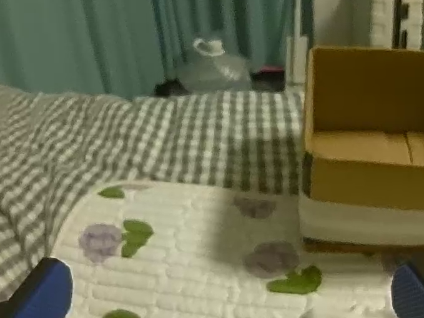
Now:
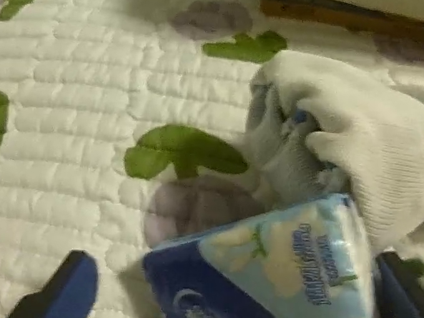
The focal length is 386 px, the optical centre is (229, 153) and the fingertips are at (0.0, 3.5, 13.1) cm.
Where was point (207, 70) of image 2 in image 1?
[270, 303]
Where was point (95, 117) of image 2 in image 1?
out of view
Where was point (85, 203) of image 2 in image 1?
out of view
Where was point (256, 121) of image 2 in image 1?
out of view
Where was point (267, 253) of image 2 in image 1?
out of view
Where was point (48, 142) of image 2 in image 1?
out of view
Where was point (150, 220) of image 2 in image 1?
out of view
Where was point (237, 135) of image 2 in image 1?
out of view
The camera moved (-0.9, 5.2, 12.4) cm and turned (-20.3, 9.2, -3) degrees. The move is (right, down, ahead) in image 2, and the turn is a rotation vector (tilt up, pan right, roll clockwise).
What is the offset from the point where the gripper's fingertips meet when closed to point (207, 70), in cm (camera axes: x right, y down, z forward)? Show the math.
Match in image 1: (270, 303)
Lens distortion: too large to triangulate
Depth by eye ≈ 18.9 cm
Right of the camera = (x − centre x) × depth / focal length = (207 − 229) × 18.9 / 386 = -1.1 cm
Down from the camera = (y − centre y) × depth / focal length = (70 − 153) × 18.9 / 386 = -4.1 cm
From the fingertips = (right, down, depth) − fingertips = (-1.1, -4.1, 18.9) − (0.0, 3.5, 13.1) = (-1.1, -7.6, 5.8) cm
Would the fingertips close on that exact spot? no
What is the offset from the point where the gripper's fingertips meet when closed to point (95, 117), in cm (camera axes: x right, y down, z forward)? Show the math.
Match in image 1: out of view, so can't triangulate
Depth by eye ≈ 17.1 cm
Right of the camera ≈ -6.2 cm
Down from the camera ≈ -1.7 cm
From the fingertips = (right, down, depth) − fingertips = (-6.2, -1.7, 17.1) − (0.0, 3.5, 13.1) = (-6.2, -5.2, 4.0) cm
Would the fingertips close on that exact spot? no
